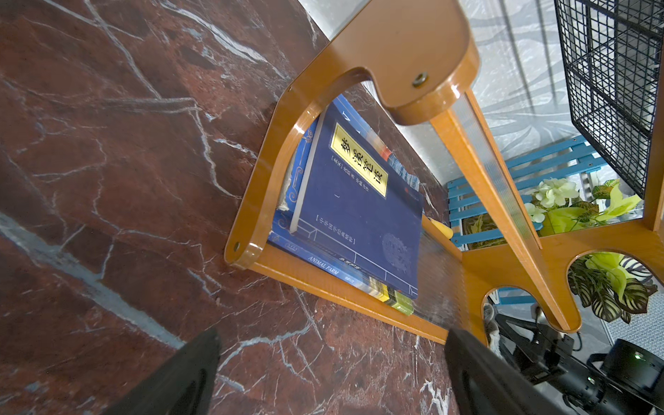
Q1. Depth-wise, how much farther is the spot at column 298, row 361 than the spot at column 102, row 336?
A1. about 74 millimetres

Q2. Need depth of the spot at column 317, row 123 from the camera.
A2. about 209 millimetres

Q3. whats closer to the camera the spot at column 494, row 84 or the spot at column 341, row 35
A3. the spot at column 341, row 35

Q4. Find the distance between the spot at column 298, row 361 and the spot at column 93, row 252.
A4. about 153 millimetres

Q5. Am I right that the spot at column 329, row 254 is closer to the camera than the spot at column 93, row 252, or not?
A5. no

